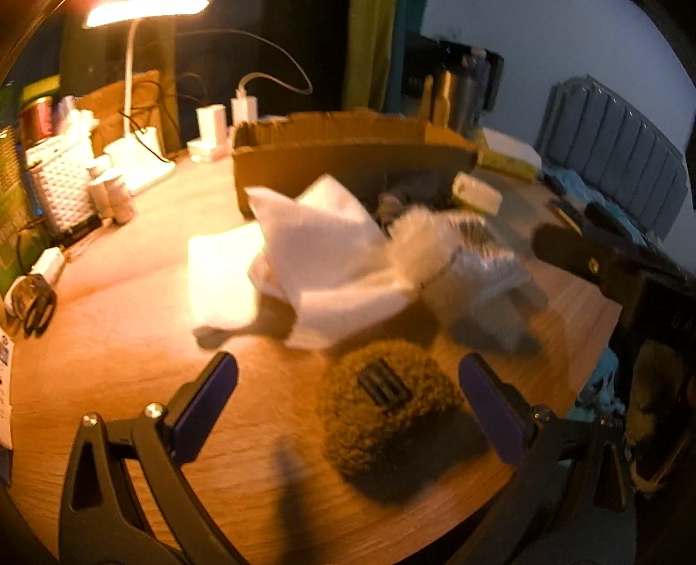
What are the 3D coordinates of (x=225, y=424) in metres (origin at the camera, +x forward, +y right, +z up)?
(0.117, -0.064, -0.077)

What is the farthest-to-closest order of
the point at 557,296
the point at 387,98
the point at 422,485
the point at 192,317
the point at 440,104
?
1. the point at 387,98
2. the point at 440,104
3. the point at 557,296
4. the point at 192,317
5. the point at 422,485

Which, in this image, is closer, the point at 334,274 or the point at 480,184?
the point at 334,274

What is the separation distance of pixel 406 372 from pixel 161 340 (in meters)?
0.154

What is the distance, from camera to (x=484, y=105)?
1.293m

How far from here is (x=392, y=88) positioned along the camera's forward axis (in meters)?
0.881

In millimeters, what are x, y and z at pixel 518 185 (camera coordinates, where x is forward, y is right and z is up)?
(362, 294, 163)

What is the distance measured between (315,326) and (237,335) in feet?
0.207

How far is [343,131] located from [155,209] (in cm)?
25.7

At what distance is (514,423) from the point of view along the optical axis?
62mm

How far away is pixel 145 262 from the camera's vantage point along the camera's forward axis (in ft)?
0.624

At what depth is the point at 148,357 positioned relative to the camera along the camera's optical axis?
5.28 inches

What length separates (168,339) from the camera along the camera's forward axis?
146 mm

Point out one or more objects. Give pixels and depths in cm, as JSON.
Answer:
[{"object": "fuzzy brown pouch", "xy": [387, 413], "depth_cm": 10.4}]

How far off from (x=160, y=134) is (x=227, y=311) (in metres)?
0.394

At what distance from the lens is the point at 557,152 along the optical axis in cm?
132.6

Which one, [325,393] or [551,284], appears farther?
[551,284]

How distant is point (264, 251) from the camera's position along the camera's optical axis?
153mm
